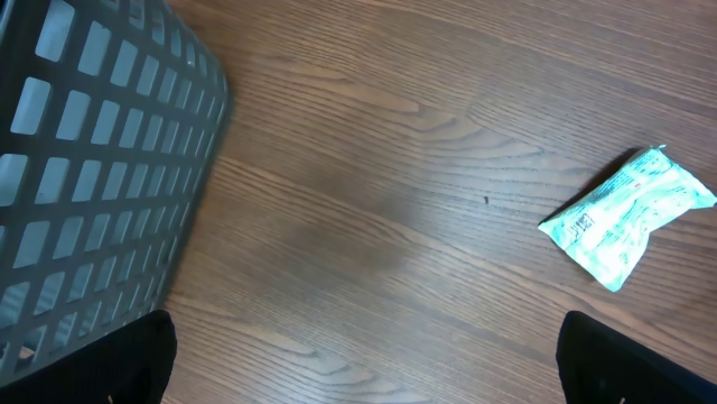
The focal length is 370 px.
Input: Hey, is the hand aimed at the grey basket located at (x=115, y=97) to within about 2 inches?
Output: No
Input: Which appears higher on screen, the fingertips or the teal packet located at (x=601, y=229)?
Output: The teal packet located at (x=601, y=229) is higher in the picture.
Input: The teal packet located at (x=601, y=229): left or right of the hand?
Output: Right, judging by the image.
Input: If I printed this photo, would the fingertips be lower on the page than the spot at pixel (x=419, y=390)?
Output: No.
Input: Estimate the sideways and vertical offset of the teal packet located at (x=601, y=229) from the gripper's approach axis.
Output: It's 8.9 inches right and 3.9 inches down in the gripper's frame.
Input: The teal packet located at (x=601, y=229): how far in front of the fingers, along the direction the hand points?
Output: It's 8.8 inches.
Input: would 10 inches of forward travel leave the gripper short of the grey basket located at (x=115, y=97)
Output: No
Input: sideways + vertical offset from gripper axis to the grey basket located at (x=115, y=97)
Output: The in-plane displacement from the gripper axis to the grey basket located at (x=115, y=97) amounts to 5.8 inches left and 1.3 inches up.
